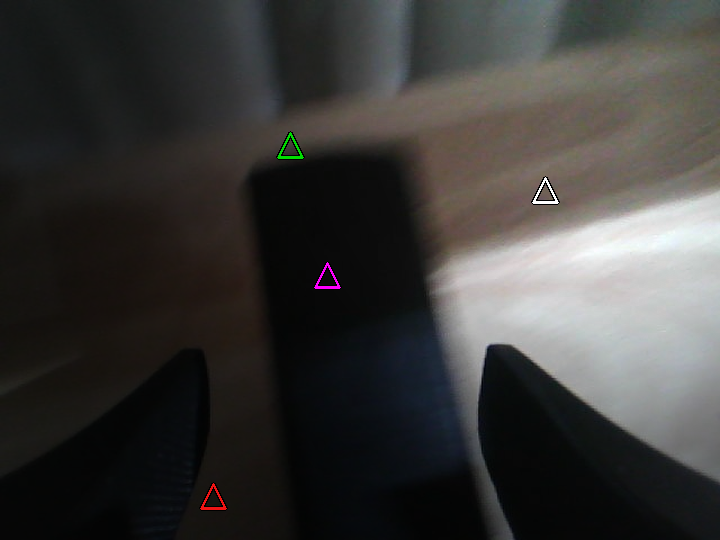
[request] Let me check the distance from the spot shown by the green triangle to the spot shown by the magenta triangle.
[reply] 131 mm
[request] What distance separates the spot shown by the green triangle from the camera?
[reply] 235 mm
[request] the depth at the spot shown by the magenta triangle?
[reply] 114 mm
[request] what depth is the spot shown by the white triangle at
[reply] 217 mm
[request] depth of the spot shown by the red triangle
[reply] 159 mm
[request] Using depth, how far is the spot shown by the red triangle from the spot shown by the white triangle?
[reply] 158 mm
